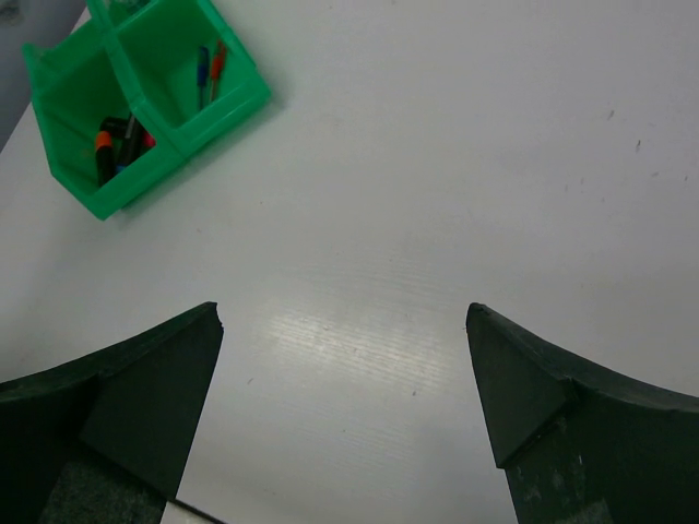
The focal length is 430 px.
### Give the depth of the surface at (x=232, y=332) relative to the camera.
It's about 40.1 cm away.

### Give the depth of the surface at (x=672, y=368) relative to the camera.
It's about 28.2 cm away.

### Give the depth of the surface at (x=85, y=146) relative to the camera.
It's about 52.7 cm away.

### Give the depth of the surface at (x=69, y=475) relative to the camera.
It's about 7.3 cm away.

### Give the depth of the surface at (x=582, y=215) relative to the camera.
It's about 33.6 cm away.

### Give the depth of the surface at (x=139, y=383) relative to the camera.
It's about 9.4 cm away.

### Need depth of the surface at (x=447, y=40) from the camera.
About 44.3 cm.

